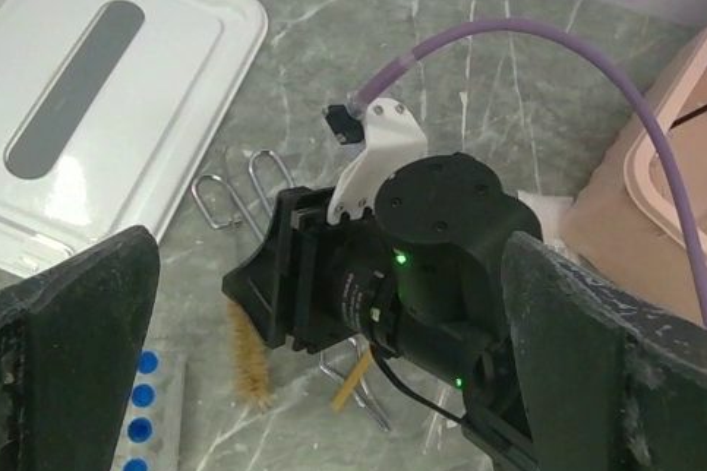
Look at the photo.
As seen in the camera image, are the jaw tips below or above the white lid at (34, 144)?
The jaw tips appear below the white lid at (34, 144) in the camera image.
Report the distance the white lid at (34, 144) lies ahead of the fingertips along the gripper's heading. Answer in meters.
Looks like 0.222 m.
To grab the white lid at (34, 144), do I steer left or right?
left
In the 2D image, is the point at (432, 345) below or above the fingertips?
In the 2D image, the point at (432, 345) is below the fingertips.
